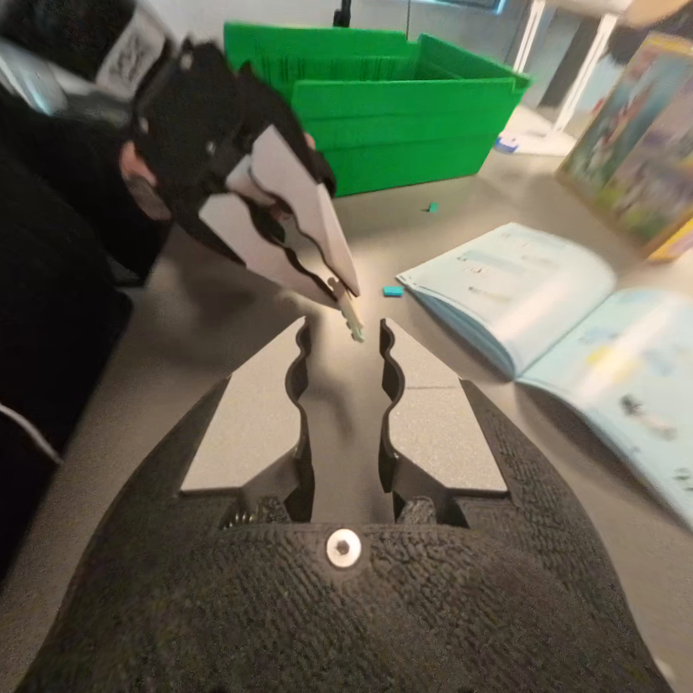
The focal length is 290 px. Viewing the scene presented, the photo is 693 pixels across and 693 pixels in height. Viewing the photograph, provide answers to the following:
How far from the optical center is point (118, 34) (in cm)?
12.3

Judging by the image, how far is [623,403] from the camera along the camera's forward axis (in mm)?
184

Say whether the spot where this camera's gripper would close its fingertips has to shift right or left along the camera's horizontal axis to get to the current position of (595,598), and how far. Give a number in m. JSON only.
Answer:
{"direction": "right", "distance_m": 0.041}

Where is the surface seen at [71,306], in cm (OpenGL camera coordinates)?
(-17.3, 2.5, -18.3)

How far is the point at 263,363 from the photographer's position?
0.102 meters

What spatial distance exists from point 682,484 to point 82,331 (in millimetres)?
372

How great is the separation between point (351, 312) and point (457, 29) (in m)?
3.038

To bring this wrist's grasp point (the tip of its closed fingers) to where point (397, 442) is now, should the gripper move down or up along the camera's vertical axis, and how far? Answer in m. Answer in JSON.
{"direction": "down", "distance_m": 0.038}

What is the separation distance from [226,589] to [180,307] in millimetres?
214

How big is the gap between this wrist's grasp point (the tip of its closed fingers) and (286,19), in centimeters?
286.5

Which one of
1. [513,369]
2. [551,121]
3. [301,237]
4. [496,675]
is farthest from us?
[551,121]

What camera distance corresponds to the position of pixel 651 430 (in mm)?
178

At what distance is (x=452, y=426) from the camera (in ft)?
0.255

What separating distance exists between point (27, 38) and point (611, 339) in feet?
1.121

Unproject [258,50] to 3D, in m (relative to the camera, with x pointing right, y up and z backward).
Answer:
(-0.104, 0.351, -0.345)

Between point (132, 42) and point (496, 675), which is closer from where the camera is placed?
point (496, 675)

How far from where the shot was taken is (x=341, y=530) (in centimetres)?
5.3

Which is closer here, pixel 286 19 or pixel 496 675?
pixel 496 675

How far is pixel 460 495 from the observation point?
0.063 m

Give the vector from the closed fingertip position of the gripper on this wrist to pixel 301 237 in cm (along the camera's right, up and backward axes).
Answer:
(-4.3, 9.2, -12.8)

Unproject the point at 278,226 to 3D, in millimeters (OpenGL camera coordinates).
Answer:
(-47, 83, -201)

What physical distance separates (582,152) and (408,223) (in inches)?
11.10

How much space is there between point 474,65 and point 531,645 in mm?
532

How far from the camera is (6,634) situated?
116mm

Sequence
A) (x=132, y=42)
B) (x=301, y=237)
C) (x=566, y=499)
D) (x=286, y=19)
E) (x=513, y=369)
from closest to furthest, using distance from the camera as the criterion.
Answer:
(x=566, y=499) < (x=132, y=42) < (x=513, y=369) < (x=301, y=237) < (x=286, y=19)

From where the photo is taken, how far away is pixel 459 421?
79 mm

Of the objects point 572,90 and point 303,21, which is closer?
point 572,90
